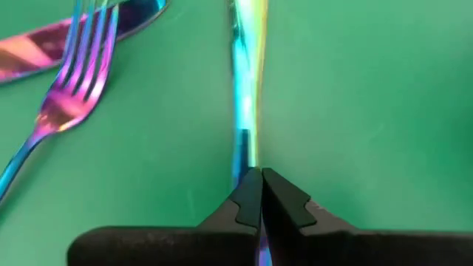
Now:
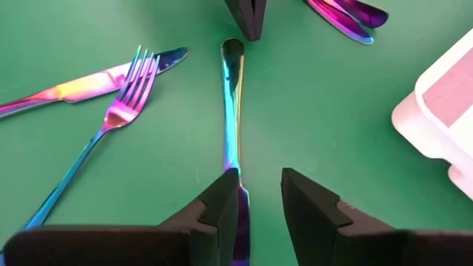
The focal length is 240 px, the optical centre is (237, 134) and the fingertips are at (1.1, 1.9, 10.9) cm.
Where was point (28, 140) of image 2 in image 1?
out of view
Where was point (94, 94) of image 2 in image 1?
[17, 75]
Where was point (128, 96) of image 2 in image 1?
[73, 81]
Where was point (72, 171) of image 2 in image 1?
out of view
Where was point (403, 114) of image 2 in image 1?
out of view
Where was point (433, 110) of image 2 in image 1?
out of view
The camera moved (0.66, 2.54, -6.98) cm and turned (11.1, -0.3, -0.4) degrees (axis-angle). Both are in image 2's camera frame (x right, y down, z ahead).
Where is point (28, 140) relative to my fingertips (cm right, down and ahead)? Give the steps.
Same point in image 1: out of view, so can't triangulate
Depth: about 18.1 cm
Right of the camera: about -16.0 cm
Down from the camera: about 0.5 cm
From the fingertips = (right, down, depth) - fingertips = (-16.0, 0.5, 18.1) - (1.1, 1.9, 10.9) = (-17.1, -1.4, 7.2) cm
Between the fingers? no
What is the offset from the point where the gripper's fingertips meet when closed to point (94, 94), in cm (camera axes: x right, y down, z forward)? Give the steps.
Same point in image 1: (17, 75)
Lens distortion: small
Corrected for the turn = (17, 75) rotated by (-11.1, 0.3, 0.4) degrees = (26, 121)
Disparity in x = 26 - 94 = -68 px
Pixels from centre = 26 - 237 = -211 px
Depth = (focal length * move right - pixels from centre * move ahead) / disparity = (240 * 0.66 - (-211) * (-6.98)) / (-68) = (158.4 - 1472.78) / (-68) = -1314.38 / (-68) = 19.3 cm
Right of the camera = (x - centre x) * depth / focal length = (94 - 237) * 19.3 / 240 = -11.5 cm
Down from the camera = (y - centre y) * depth / focal length = (94 - 134) * 19.3 / 240 = -3.2 cm
From the fingertips = (right, down, depth) - fingertips = (-11.5, -3.2, 19.3) - (1.1, 1.9, 10.9) = (-12.6, -5.1, 8.4) cm
Between the fingers? no
